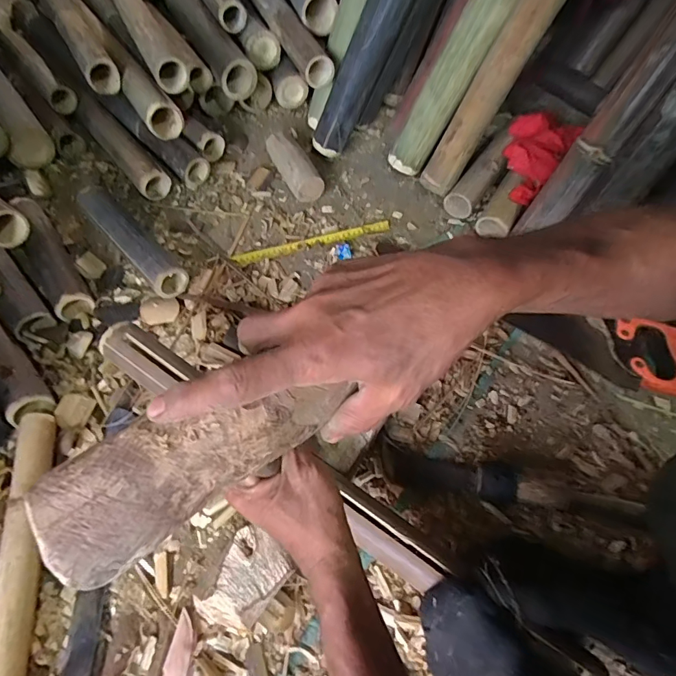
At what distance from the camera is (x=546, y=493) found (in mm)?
542

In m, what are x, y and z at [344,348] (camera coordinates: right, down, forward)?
(0.003, 0.006, 0.232)

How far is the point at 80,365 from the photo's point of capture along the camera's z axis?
652mm

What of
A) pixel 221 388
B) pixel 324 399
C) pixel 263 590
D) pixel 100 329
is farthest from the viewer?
pixel 100 329

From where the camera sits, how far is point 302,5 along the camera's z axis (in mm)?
834

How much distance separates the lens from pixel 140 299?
711mm

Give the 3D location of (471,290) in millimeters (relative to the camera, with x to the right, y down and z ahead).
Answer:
(69, -25, 230)

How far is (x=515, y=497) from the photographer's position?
1.796ft

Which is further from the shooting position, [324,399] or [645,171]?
[645,171]

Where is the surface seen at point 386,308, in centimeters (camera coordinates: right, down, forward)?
(2.6, -1.5, 23.3)

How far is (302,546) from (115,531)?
0.142 metres

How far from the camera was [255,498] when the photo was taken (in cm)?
33.2

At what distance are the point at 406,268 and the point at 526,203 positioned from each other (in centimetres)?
63.8

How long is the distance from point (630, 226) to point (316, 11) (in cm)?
82.6

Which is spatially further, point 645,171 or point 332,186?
point 332,186

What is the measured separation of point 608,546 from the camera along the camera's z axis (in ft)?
1.772

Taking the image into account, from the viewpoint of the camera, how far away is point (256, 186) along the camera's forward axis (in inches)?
33.32

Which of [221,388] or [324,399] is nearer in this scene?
[221,388]

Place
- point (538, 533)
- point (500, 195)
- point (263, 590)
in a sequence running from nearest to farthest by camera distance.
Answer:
point (263, 590)
point (538, 533)
point (500, 195)

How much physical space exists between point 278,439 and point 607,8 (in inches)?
42.36

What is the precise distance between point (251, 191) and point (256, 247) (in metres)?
0.133

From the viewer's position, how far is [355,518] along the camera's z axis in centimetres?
48.5

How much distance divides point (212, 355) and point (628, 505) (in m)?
0.592
